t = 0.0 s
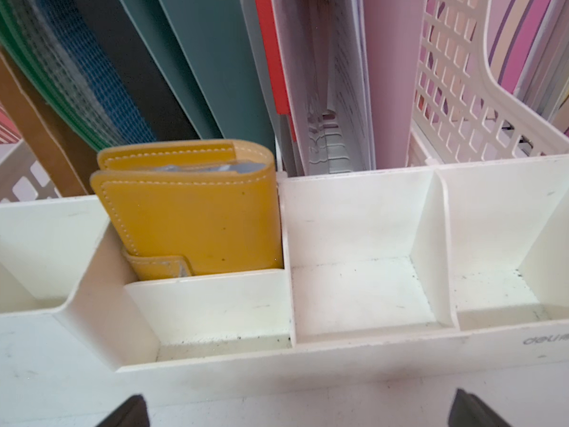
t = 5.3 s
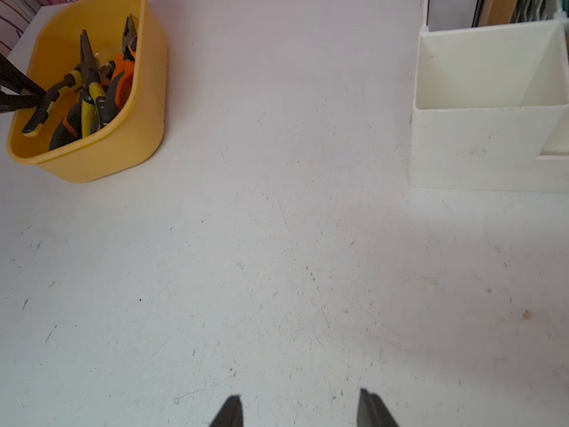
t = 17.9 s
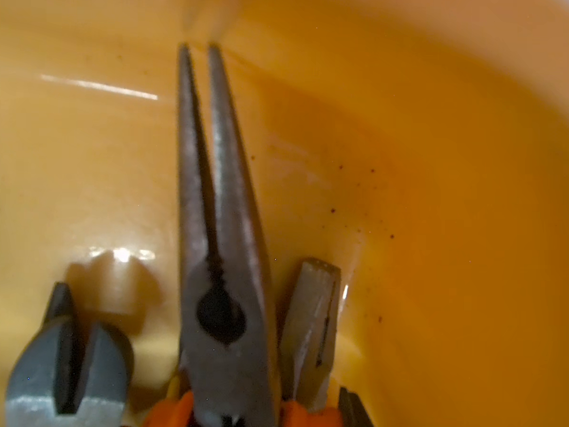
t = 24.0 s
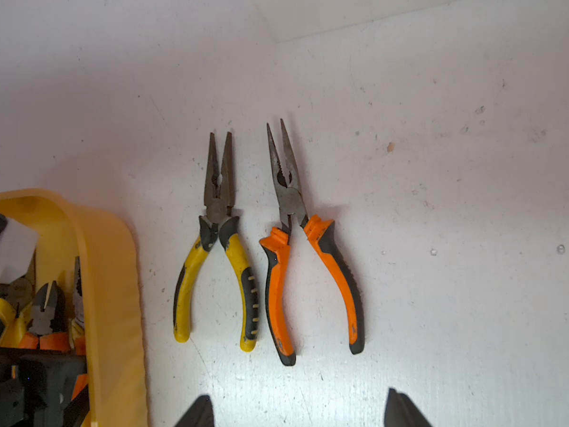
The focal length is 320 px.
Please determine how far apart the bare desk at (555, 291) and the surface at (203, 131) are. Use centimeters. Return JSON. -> {"estimate_cm": 28.7}
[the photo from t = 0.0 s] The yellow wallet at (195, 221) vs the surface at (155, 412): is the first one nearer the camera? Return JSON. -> {"estimate": true}
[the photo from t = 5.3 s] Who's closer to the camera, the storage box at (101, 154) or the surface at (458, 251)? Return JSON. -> {"estimate": "surface at (458, 251)"}
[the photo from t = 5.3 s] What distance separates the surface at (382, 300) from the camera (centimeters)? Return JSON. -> {"estimate_cm": 24.3}
